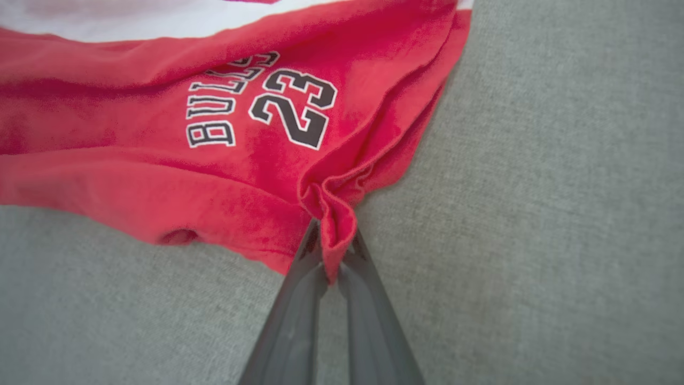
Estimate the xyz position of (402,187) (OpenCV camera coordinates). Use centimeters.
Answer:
(2.3, -0.1, 9.9)

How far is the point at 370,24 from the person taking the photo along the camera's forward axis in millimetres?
111

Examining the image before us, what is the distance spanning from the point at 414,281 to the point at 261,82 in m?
0.10

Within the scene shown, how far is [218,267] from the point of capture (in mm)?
102

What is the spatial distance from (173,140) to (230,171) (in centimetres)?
3.3

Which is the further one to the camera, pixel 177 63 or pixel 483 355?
pixel 177 63

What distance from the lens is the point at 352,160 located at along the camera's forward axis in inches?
3.80

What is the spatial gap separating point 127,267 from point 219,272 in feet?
0.16

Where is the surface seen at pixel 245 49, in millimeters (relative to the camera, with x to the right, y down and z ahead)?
(-40, -59, 108)

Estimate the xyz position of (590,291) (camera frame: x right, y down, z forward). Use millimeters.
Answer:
(78, 31, 78)

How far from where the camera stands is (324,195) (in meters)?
0.09

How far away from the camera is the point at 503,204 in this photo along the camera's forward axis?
9.1cm

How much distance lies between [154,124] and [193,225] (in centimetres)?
5.4

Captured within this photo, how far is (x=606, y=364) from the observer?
0.07 metres

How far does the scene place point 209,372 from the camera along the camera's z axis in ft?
0.30

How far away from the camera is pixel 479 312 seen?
81 mm

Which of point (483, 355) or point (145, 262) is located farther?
point (145, 262)

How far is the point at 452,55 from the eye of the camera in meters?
0.11

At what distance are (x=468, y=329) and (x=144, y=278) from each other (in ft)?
0.41

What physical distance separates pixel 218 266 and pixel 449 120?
0.11m

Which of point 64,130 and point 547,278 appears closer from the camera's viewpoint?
point 547,278
